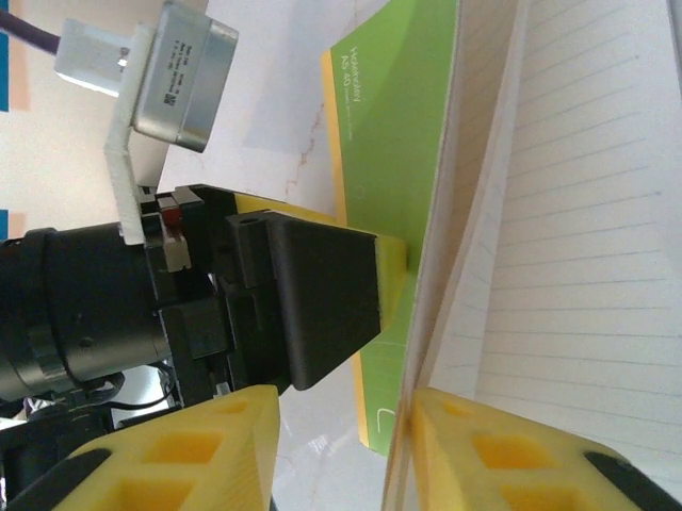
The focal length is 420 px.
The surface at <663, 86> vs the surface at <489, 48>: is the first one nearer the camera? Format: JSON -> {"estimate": true}
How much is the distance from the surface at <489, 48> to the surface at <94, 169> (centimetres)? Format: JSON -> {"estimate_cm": 47.8}
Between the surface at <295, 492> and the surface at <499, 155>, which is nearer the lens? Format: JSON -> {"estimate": "surface at <499, 155>"}
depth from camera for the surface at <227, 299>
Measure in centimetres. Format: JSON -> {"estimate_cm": 12.5}
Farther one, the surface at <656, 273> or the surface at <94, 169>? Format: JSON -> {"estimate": "surface at <94, 169>"}
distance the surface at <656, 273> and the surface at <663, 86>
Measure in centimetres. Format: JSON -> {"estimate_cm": 5.4}
